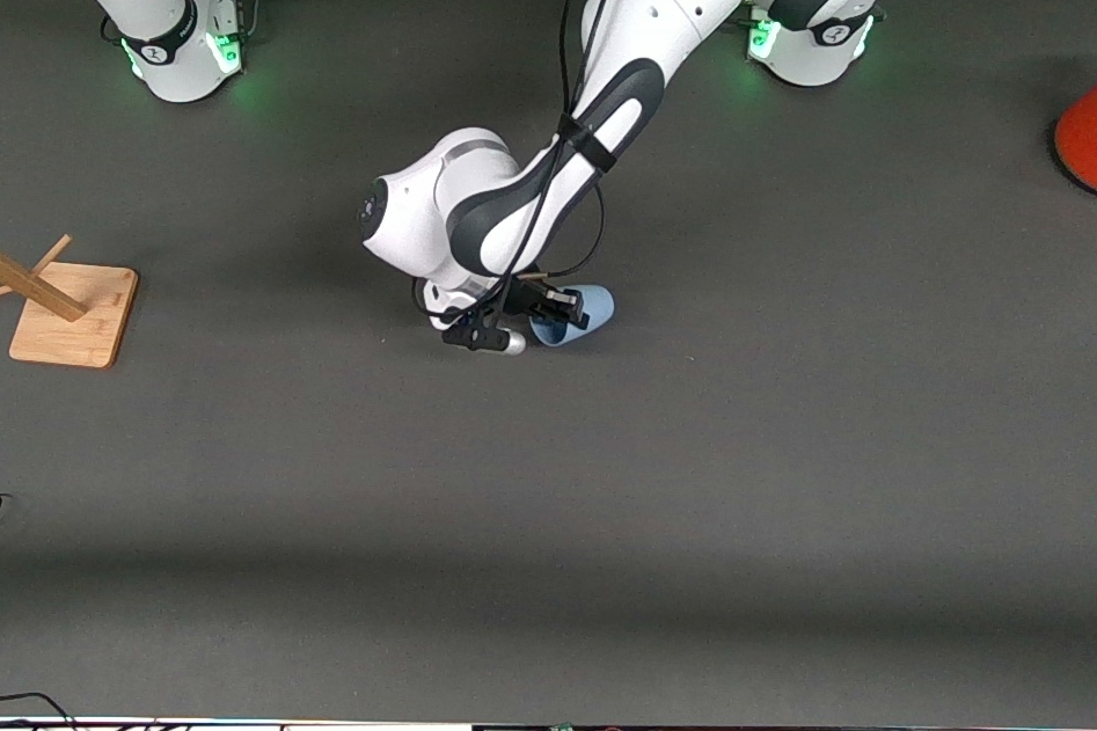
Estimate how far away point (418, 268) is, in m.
0.82
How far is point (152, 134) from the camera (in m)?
1.25
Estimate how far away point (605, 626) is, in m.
0.96
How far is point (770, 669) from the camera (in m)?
0.93
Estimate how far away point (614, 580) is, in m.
0.98
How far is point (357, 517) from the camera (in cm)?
102.0
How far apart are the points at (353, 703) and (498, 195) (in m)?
0.67
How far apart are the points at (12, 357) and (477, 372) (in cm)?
68.8
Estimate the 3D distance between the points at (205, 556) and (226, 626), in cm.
9.3
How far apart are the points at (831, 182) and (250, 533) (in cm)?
99.7
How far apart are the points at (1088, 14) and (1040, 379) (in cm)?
67.1
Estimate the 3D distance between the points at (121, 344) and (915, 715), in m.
1.16
